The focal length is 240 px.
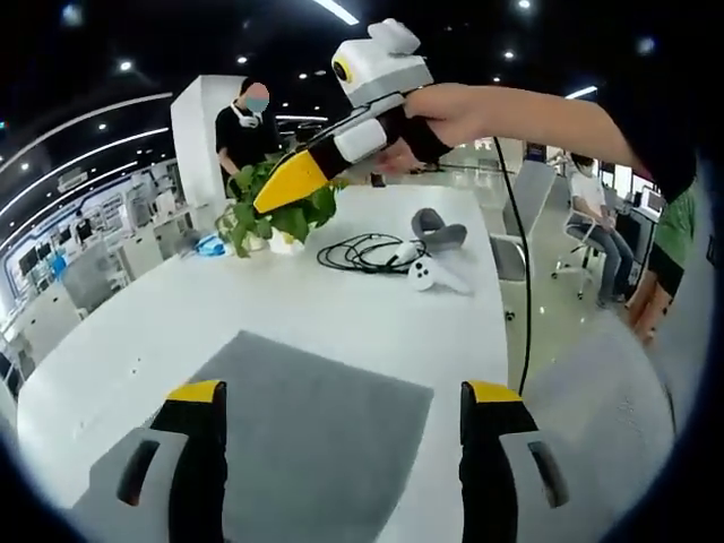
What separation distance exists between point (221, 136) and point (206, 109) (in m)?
1.91

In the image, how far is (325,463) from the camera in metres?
0.20

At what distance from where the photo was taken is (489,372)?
273 millimetres

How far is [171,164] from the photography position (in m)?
4.24

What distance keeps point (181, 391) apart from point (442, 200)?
4.018 ft

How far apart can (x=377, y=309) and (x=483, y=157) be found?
6269mm

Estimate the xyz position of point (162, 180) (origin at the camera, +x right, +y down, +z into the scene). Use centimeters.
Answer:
(-483.2, -239.7, 424.0)

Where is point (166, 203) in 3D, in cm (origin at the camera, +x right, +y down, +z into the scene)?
(-240.3, -93.0, 228.1)

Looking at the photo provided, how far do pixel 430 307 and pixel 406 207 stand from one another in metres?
0.70

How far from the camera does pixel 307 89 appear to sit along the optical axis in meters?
3.56

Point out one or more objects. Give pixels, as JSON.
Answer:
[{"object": "white table", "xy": [147, 329]}]

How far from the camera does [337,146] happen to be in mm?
134

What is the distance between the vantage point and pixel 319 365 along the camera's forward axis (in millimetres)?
324

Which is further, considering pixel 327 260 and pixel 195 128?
pixel 195 128

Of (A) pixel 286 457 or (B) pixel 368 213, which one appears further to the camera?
(B) pixel 368 213

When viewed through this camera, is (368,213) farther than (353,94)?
Yes

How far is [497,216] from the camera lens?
1231 millimetres

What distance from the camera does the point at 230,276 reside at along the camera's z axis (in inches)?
23.56
